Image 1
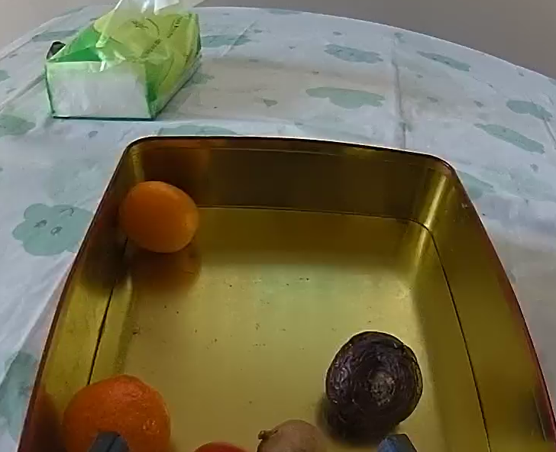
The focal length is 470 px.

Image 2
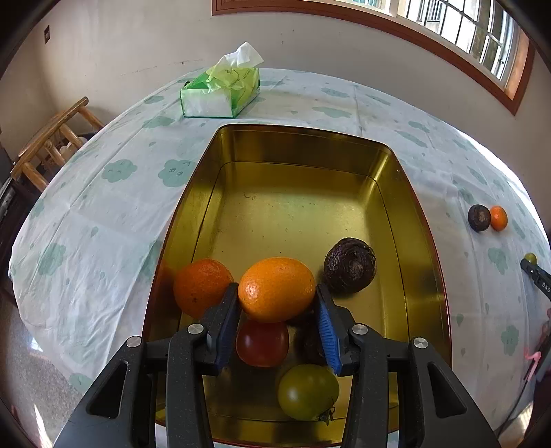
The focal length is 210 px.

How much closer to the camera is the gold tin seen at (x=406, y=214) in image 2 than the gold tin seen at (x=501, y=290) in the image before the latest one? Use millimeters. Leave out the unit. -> 24
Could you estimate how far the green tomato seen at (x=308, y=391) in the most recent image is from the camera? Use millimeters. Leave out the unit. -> 85
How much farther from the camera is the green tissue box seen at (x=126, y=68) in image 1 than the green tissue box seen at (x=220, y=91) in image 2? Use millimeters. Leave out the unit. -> 81
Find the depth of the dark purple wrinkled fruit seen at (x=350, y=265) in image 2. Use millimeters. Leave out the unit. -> 136
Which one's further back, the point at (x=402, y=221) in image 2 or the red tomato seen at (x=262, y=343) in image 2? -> point at (x=402, y=221) in image 2
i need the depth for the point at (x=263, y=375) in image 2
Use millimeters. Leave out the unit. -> 115
